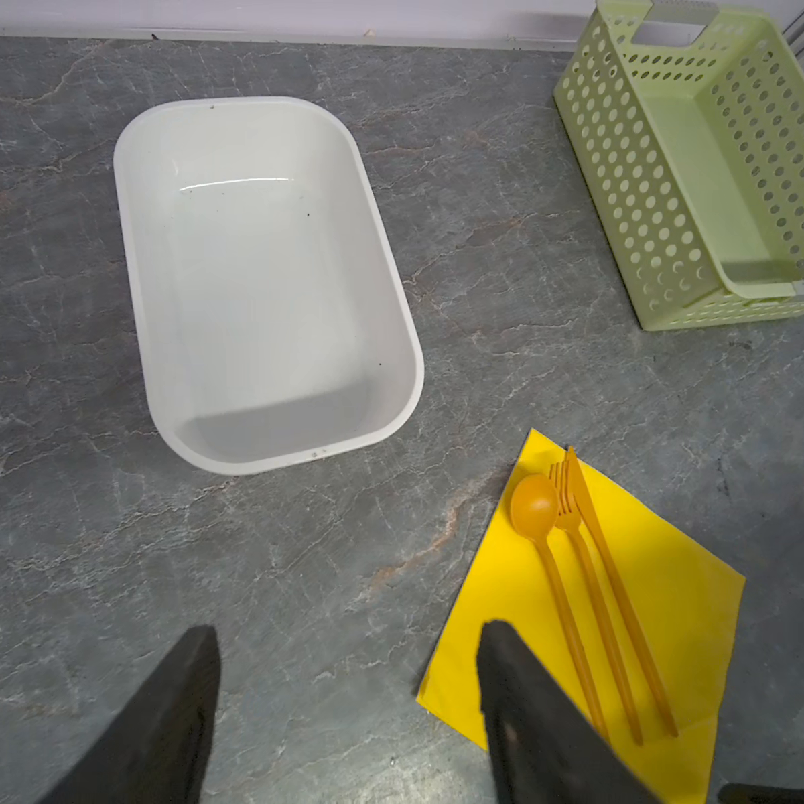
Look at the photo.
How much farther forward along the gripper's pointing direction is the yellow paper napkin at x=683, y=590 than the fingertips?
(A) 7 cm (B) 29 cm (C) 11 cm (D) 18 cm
(D) 18 cm
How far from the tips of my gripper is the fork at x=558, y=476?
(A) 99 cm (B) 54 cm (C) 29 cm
(C) 29 cm
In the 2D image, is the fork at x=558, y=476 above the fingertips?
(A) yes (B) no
(A) yes
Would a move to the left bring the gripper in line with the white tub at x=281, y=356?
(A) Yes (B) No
(A) Yes
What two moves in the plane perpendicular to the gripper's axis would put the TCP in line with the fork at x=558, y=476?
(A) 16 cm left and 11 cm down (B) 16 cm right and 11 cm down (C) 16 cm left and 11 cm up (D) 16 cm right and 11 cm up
(B) 16 cm right and 11 cm down
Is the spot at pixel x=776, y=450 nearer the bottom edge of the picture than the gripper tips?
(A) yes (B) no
(B) no
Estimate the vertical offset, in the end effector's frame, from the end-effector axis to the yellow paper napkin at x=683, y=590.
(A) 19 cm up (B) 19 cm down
(B) 19 cm down
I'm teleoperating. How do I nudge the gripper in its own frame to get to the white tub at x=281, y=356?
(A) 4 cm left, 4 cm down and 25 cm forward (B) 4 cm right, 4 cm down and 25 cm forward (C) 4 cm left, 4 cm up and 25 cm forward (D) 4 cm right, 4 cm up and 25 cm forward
(A) 4 cm left, 4 cm down and 25 cm forward
